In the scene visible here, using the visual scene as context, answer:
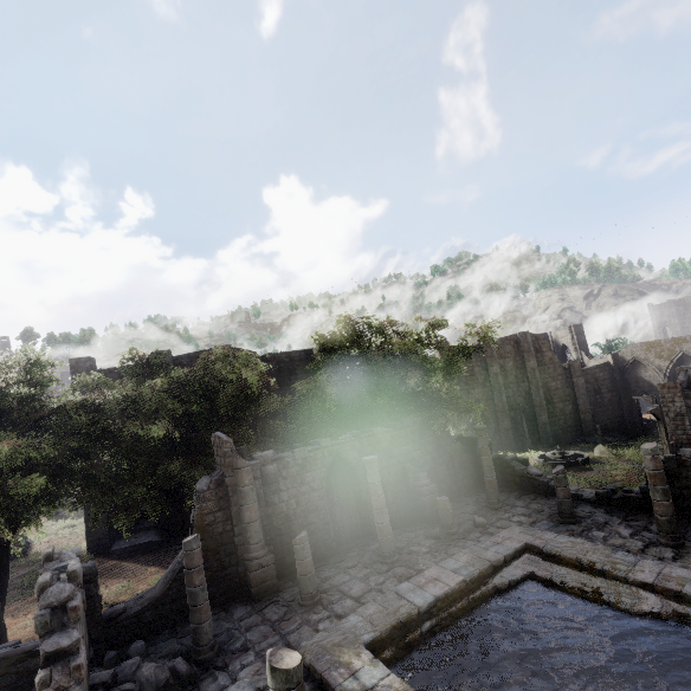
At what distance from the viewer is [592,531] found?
576 inches

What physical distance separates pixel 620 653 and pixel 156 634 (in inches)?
519

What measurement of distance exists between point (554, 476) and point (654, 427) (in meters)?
39.4

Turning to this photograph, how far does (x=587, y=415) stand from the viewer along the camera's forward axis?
4164cm

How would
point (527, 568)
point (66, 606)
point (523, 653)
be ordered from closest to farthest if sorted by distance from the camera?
point (66, 606) → point (523, 653) → point (527, 568)

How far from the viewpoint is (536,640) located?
9801 millimetres

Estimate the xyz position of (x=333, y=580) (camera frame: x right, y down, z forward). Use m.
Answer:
(-0.47, 8.75, 13.93)

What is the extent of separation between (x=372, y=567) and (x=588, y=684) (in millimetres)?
7480

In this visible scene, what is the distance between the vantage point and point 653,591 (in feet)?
35.2

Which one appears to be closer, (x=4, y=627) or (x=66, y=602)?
(x=66, y=602)

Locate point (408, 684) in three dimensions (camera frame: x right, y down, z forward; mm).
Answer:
(1515, 8170, 9029)

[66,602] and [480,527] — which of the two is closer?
[66,602]

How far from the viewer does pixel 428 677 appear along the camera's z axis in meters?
9.13

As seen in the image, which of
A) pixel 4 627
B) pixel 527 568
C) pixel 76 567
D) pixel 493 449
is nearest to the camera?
pixel 76 567

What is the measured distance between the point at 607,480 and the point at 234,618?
24644 mm

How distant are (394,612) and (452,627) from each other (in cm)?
166

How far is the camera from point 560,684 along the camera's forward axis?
27.6ft

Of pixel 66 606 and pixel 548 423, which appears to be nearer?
pixel 66 606

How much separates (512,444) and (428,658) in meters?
34.6

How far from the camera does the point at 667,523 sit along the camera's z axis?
12.8 metres

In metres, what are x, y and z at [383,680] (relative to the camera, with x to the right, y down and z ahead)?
(0.87, 7.65, 8.53)

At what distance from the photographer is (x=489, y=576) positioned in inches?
499

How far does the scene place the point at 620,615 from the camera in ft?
34.1
